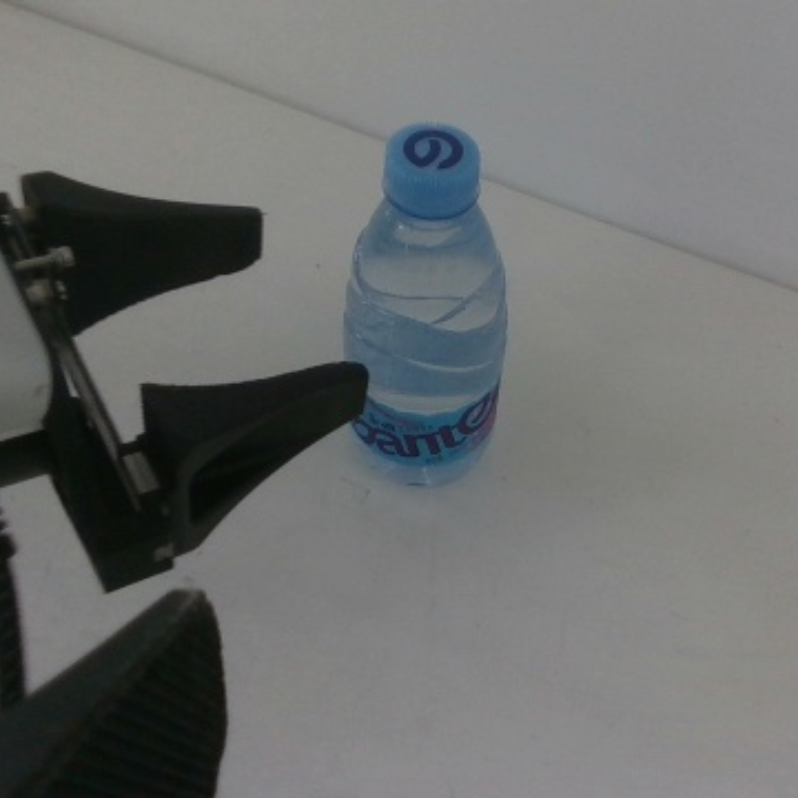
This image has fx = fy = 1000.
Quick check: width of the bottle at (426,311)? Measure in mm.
about 60 millimetres
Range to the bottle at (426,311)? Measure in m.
about 0.362 metres
